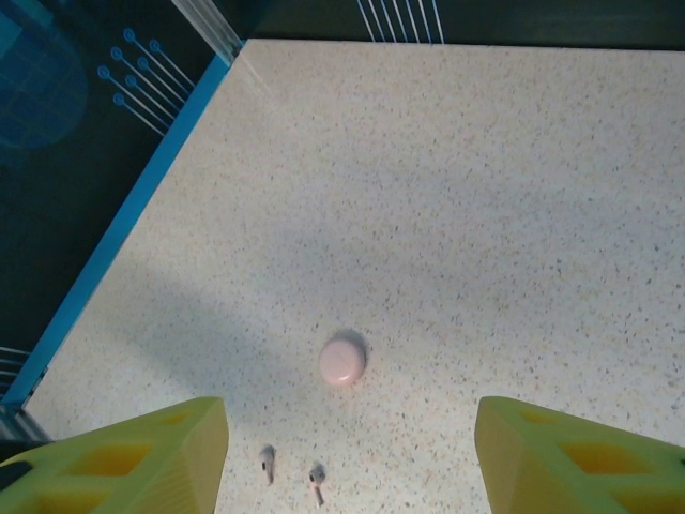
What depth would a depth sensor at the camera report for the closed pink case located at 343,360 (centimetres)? 42.3cm
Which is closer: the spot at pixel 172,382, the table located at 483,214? The table located at 483,214
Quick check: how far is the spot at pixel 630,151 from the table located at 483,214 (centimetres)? 15.0cm
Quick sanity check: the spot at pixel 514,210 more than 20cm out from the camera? Yes
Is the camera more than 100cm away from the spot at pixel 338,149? No
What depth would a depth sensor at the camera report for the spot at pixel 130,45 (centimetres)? 66.0cm
